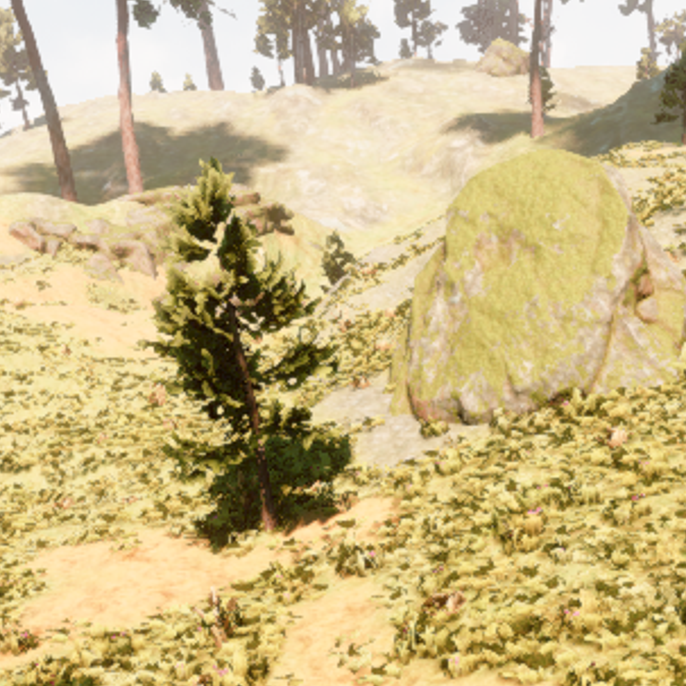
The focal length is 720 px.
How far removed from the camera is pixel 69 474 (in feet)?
54.2

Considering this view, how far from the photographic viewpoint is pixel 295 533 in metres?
12.6

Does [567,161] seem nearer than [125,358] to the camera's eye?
Yes

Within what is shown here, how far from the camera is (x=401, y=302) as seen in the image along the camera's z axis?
22808mm

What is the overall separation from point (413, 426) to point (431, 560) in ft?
16.1

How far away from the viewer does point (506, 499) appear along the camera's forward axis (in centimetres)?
1075

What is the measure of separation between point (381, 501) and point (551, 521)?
11.2 feet

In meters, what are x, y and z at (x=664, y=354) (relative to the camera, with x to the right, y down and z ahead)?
(5.57, 0.32, 13.06)

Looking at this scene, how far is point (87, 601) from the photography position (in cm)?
1086

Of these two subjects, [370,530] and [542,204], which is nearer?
[370,530]

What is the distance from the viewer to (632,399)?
12.6m

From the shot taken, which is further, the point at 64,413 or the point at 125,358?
the point at 125,358

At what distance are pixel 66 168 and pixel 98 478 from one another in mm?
34888

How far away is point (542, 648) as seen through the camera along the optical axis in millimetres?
7069

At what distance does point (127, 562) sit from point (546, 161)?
11.4 m

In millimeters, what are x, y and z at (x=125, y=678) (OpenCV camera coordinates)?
(-2715, 4173, 8289)

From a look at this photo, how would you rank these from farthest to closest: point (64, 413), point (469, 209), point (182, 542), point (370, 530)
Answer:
point (64, 413)
point (469, 209)
point (182, 542)
point (370, 530)

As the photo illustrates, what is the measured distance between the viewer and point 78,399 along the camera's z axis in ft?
65.0

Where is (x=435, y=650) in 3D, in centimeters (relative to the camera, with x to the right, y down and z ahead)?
(103, 342, 755)

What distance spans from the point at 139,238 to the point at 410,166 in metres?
23.4

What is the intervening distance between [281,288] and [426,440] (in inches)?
157

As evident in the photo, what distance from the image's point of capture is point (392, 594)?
30.4 feet

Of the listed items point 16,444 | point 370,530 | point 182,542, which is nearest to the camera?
point 370,530
